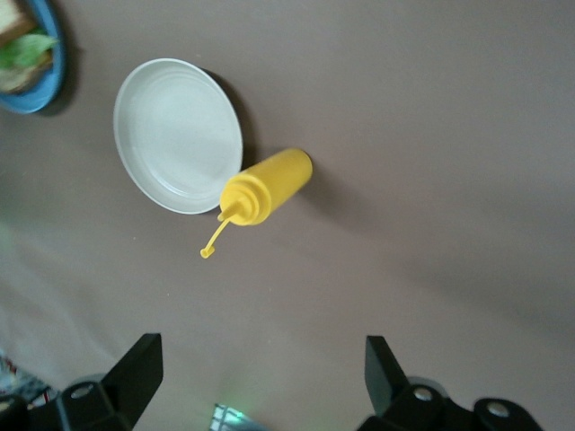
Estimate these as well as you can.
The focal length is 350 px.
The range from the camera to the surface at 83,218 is 61 cm.
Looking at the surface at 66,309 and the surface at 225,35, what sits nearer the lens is the surface at 225,35.
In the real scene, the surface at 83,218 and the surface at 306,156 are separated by 44 cm, point to point.
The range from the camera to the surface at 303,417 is 57 cm.
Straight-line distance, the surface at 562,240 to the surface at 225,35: 43 cm.
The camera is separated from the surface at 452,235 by 38 cm.
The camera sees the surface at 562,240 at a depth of 35 cm.
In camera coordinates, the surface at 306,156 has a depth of 41 cm.
